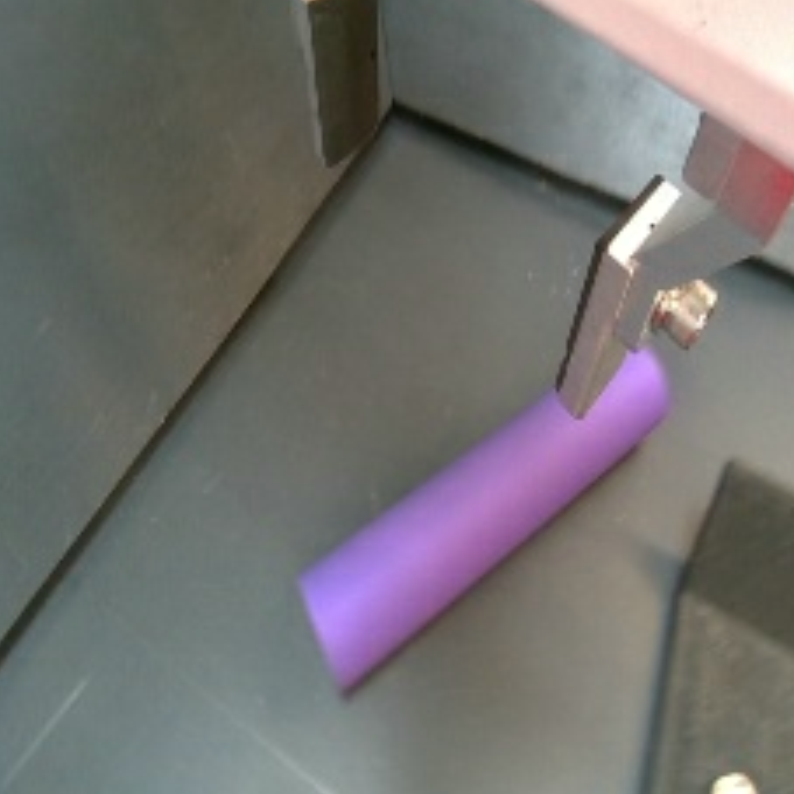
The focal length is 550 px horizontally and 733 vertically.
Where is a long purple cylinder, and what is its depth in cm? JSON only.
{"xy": [386, 585], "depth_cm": 17.6}
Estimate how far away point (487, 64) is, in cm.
31.6
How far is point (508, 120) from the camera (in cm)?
31.5
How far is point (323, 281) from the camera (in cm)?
27.7
